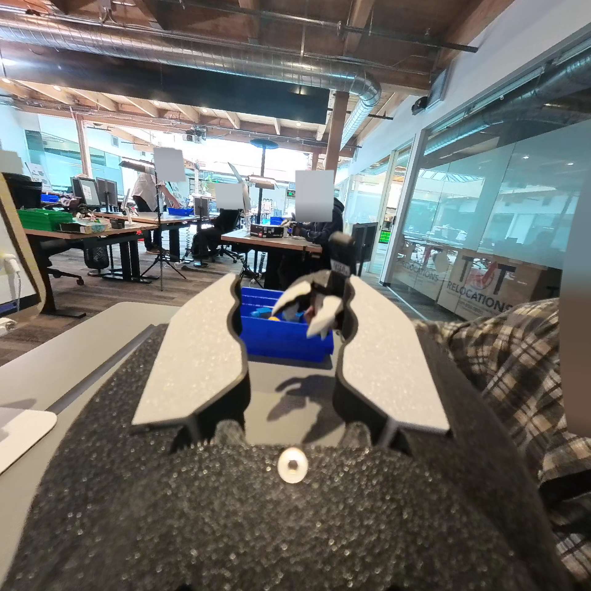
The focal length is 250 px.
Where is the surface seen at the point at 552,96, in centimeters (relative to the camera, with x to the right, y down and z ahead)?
(199.0, -153.7, 191.8)

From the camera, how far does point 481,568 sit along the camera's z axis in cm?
3.8

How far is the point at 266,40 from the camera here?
323.9 cm

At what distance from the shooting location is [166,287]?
3055 millimetres

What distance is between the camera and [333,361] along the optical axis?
609 mm

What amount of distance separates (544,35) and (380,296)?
3183 mm

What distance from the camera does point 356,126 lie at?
14.431ft

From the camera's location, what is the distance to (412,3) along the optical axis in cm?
271.7

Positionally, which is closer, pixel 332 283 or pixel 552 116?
pixel 332 283

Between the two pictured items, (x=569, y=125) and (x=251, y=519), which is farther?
(x=569, y=125)

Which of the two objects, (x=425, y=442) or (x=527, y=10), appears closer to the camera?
(x=425, y=442)

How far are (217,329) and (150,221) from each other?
3.470 meters

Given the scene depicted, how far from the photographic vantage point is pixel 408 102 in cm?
415.2

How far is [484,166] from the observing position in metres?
2.485

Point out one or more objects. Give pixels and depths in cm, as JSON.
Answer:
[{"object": "grey table", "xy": [96, 355], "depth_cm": 52.1}, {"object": "blue bin", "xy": [284, 339], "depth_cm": 56.8}]

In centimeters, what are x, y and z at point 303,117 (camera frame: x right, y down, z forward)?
(12.6, -265.6, 369.3)

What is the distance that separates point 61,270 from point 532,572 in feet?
14.353

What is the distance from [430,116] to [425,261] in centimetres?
198.0
